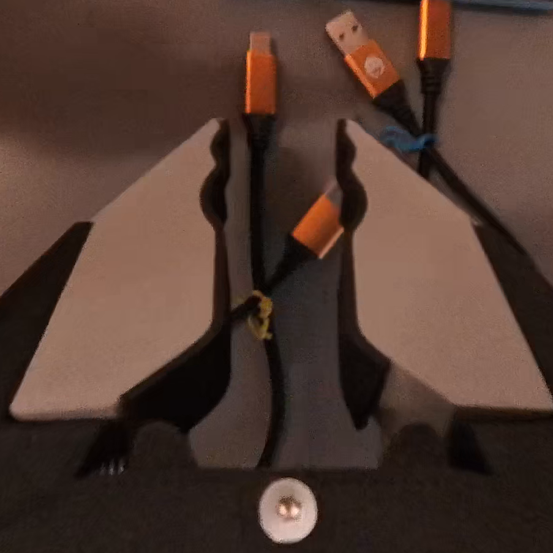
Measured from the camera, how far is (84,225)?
9.4 cm

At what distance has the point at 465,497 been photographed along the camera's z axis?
0.186 ft

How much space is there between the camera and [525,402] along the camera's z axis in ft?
0.225

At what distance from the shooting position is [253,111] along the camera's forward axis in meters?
0.155

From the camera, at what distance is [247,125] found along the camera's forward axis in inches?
6.32

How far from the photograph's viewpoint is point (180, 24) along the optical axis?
0.153m

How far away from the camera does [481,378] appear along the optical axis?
0.233 feet

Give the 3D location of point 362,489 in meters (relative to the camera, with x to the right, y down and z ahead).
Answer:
(0.009, 0.021, 0.058)

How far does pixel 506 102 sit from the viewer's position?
0.573 feet

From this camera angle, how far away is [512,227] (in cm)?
18.6

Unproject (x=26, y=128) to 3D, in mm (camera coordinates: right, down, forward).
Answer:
(-81, -51, 155)
